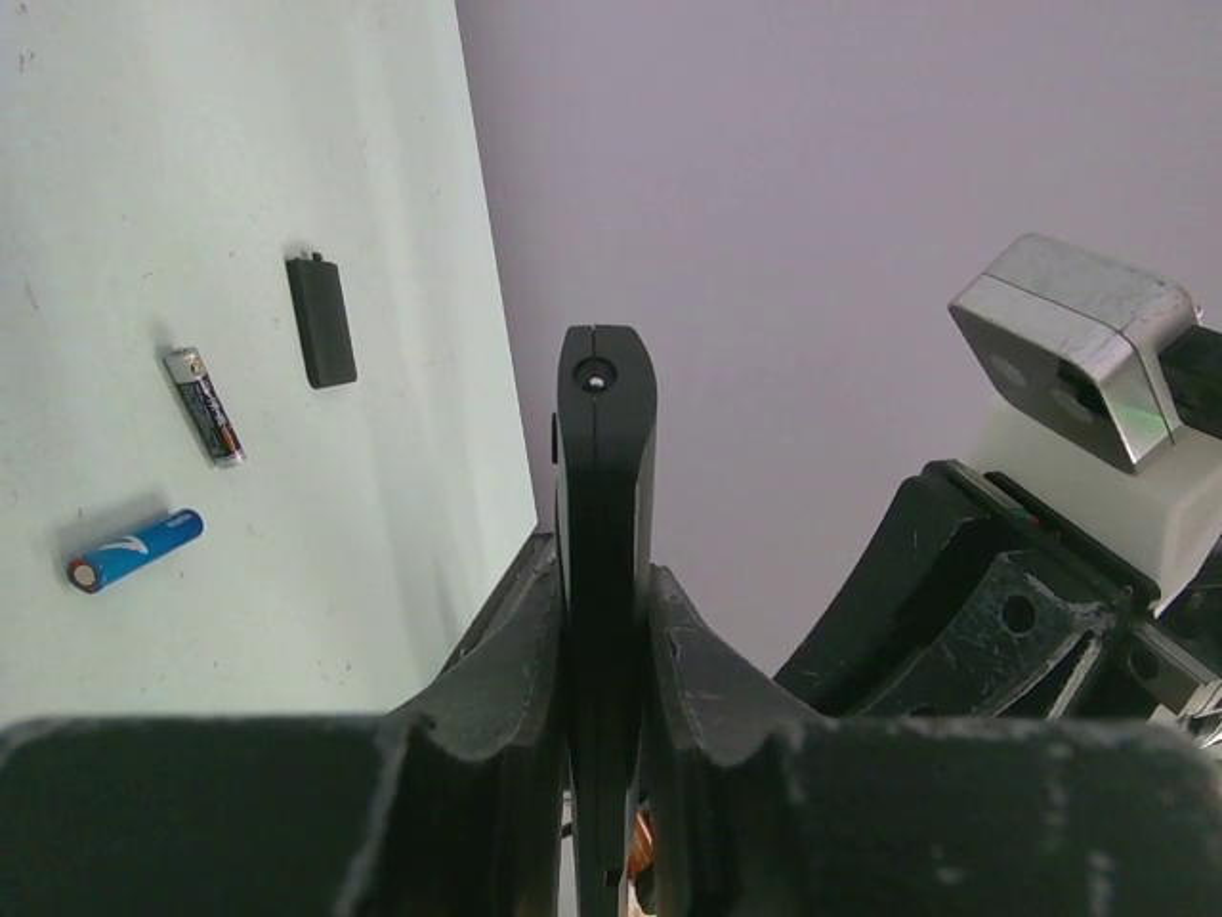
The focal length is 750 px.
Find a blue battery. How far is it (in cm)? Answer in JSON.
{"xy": [104, 564], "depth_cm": 19.7}
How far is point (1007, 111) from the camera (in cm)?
64.9
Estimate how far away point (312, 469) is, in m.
0.324
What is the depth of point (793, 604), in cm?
77.8
